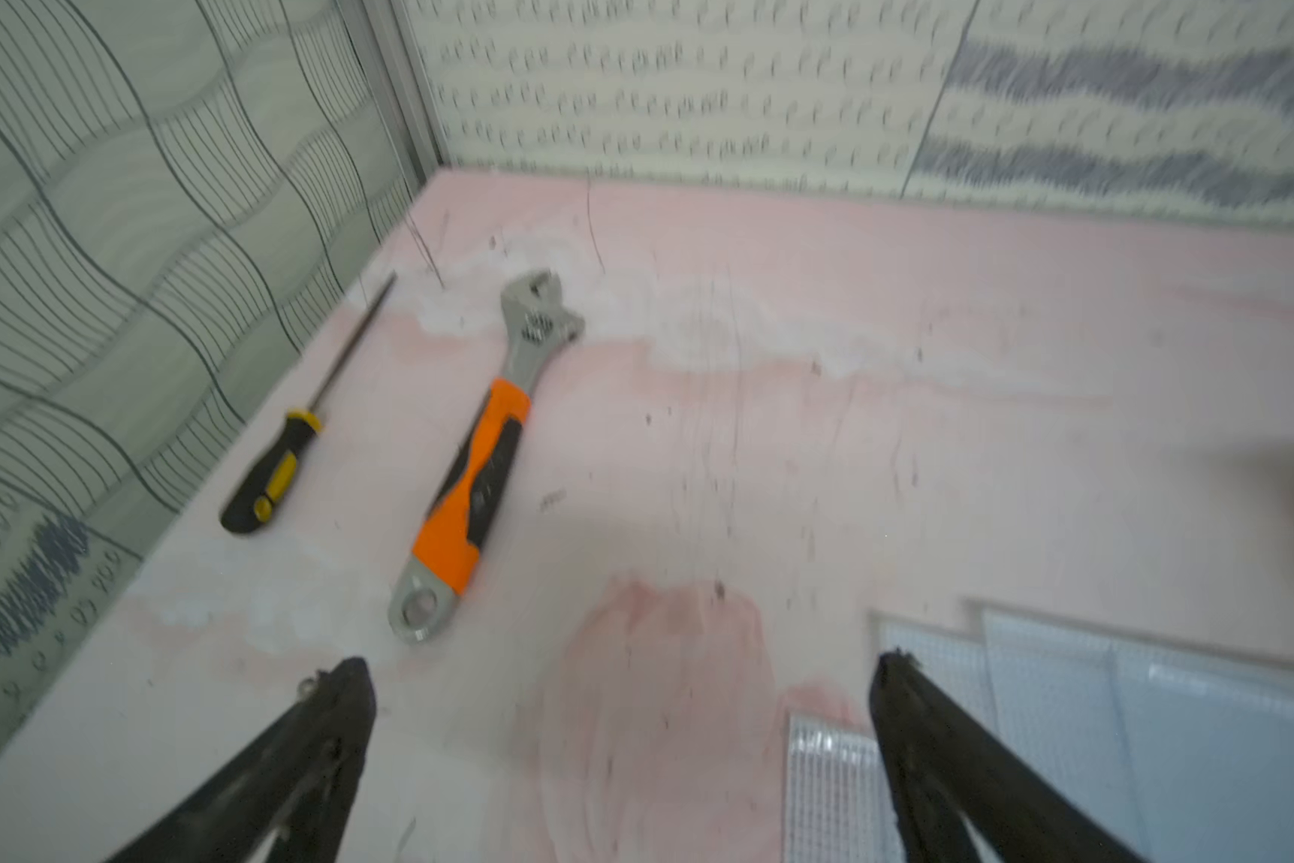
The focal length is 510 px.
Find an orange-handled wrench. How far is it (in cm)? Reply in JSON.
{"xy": [485, 460], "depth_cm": 23.1}
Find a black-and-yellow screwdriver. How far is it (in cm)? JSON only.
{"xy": [286, 469], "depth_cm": 23.9}
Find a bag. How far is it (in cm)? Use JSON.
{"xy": [1159, 726], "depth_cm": 16.8}
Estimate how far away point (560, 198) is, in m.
0.377
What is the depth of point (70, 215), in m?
0.221
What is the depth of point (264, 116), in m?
0.308
